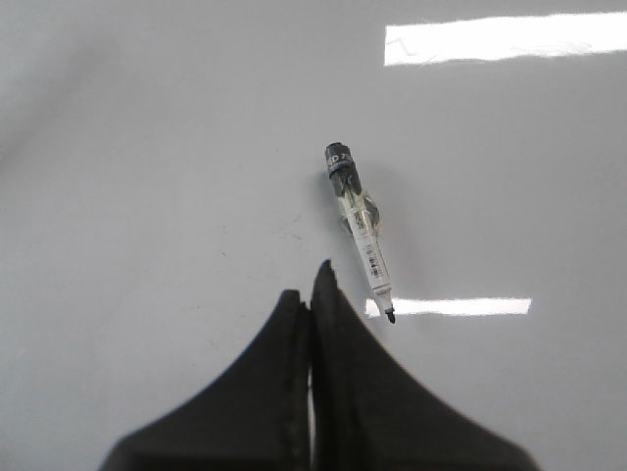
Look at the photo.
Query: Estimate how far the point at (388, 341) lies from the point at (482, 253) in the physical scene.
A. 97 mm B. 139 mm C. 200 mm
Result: A. 97 mm
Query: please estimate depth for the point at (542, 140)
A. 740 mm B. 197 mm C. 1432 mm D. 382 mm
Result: D. 382 mm
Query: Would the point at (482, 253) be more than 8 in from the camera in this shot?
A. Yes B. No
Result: A. Yes
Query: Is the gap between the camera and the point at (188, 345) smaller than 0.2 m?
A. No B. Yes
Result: A. No
